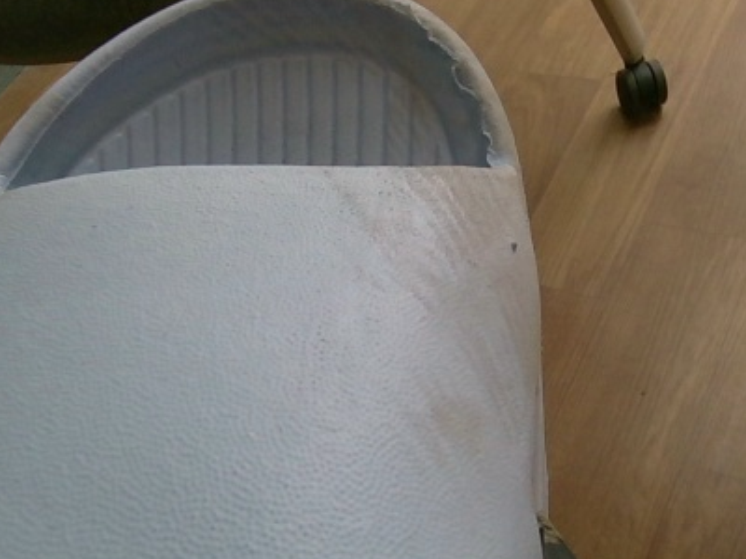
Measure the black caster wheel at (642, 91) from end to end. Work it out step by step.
Actual size ≈ 5.4 cm
Opposite edges: (633, 64), (651, 116)
Size in pixels = √((651 − 633)² + (116 − 64)²) = 55 px
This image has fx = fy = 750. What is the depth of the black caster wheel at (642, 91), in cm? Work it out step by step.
Depth = focal length × actual size / size in pixels = 750 × 5.4 / 55 = 73.6 cm
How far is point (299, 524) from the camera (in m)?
0.06
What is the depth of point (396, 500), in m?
0.06
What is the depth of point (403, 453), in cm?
6.6
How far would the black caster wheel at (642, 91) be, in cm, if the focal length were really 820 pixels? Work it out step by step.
Depth = focal length × actual size / size in pixels = 820 × 5.4 / 55 = 80.5 cm
